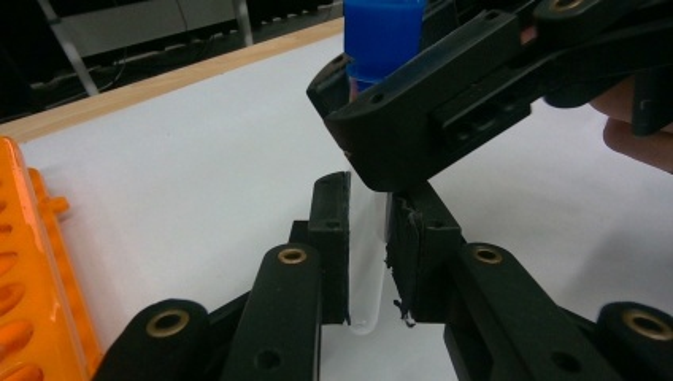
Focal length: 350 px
how far past point x=313, y=283 is point x=45, y=342, depth-wise
In cm, please.
6.8cm, approximately.
I want to know how far point x=269, y=216 is from the camera. In cm, please.
24.3cm from the camera.
Give an estimate of the distance between point x=84, y=238 and point x=269, y=216. In cm, please.
About 12.3cm.
Point x=329, y=307 is how far from the camera, in cm?
8.3cm.
